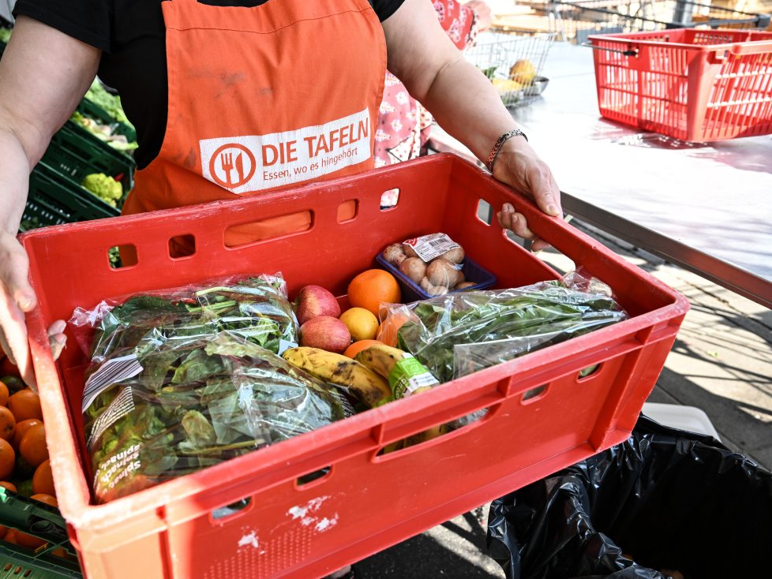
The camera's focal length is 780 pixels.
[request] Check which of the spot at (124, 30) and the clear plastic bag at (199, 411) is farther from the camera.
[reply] Farther: the spot at (124, 30)
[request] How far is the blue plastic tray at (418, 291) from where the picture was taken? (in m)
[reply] Somewhere near 0.950 m.
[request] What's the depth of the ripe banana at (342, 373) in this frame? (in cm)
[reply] That's 76.4 cm.
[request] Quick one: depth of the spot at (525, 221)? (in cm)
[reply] Close to 92.2 cm.
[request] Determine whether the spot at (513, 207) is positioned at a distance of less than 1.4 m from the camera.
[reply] yes
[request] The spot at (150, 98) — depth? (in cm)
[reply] The camera is 93.5 cm from the spot at (150, 98).
